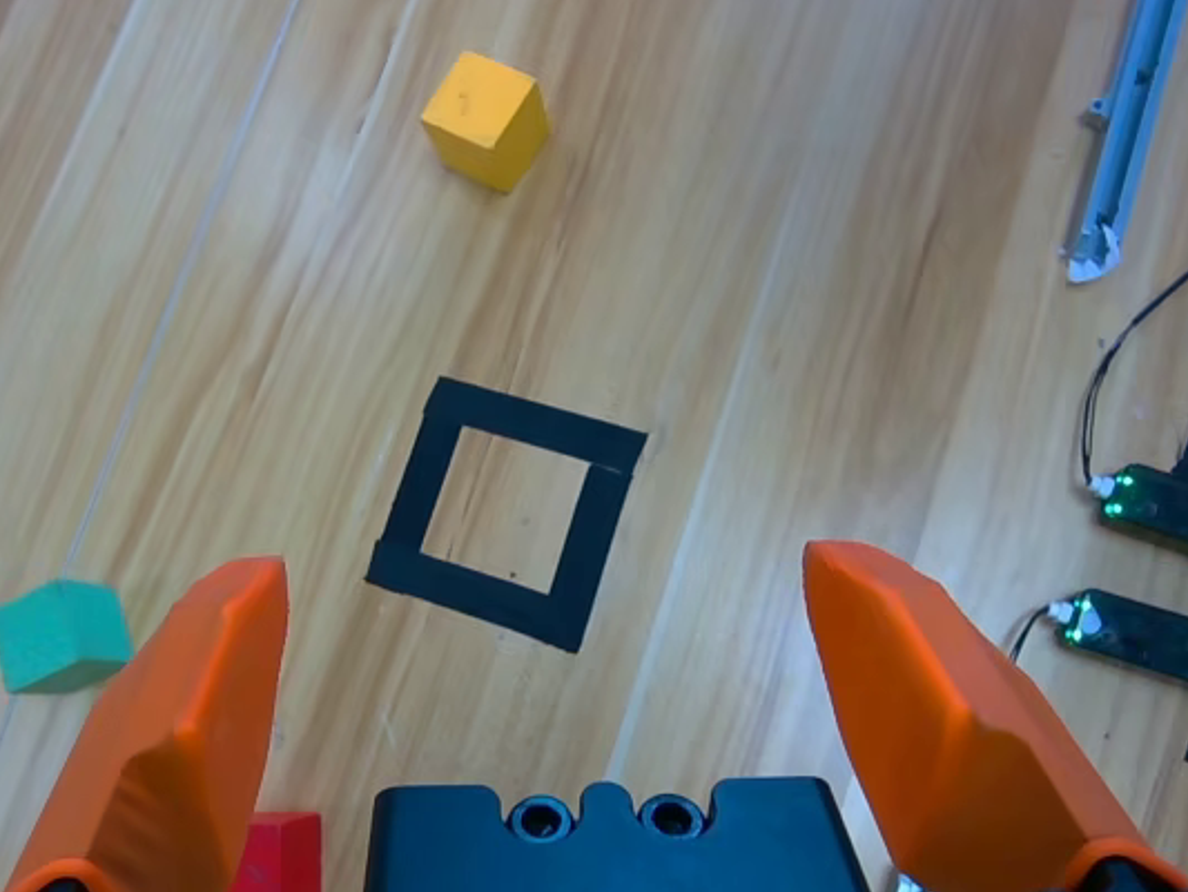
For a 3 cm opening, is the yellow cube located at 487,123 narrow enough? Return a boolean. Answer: false
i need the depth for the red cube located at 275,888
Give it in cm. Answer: 34.5 cm
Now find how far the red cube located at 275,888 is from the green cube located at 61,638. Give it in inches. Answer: 5.8 in
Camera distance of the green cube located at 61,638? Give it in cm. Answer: 38.6 cm
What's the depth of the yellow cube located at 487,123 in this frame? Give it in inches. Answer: 15.4 in
